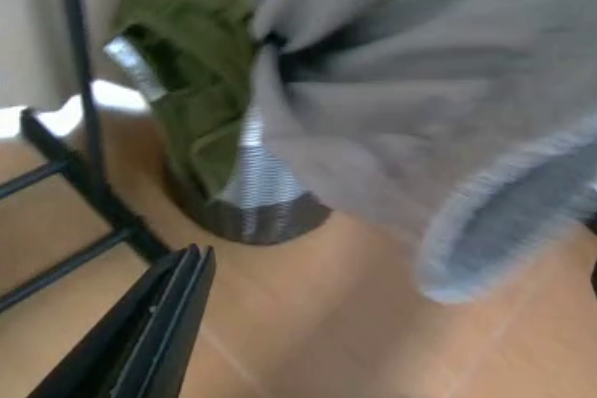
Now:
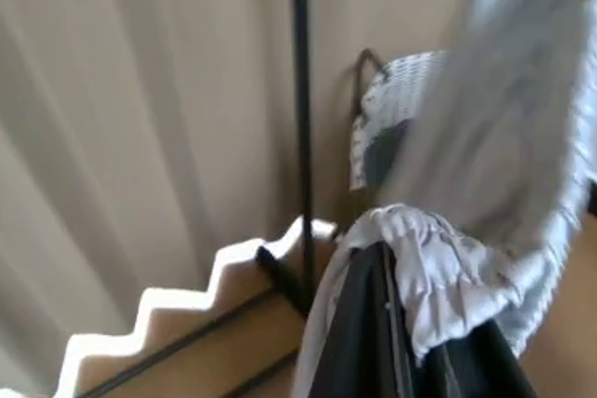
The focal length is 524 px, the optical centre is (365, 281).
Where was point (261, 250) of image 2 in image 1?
[27, 119]
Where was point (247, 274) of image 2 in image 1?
[4, 149]
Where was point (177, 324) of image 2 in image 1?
out of view
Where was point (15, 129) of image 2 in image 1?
out of view
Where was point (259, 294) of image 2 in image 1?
[26, 173]
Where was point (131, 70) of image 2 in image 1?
out of view
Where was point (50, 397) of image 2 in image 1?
out of view
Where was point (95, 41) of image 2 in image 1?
out of view
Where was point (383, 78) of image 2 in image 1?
out of view
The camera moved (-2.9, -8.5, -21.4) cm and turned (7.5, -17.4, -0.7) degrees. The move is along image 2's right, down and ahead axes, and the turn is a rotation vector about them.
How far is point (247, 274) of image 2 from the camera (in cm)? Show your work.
In image 1: (4, 149)
Lens distortion: too large to triangulate
Depth ≈ 120.4 cm
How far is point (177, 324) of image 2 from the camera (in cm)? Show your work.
In image 1: out of view, so can't triangulate
Depth ≈ 111.5 cm
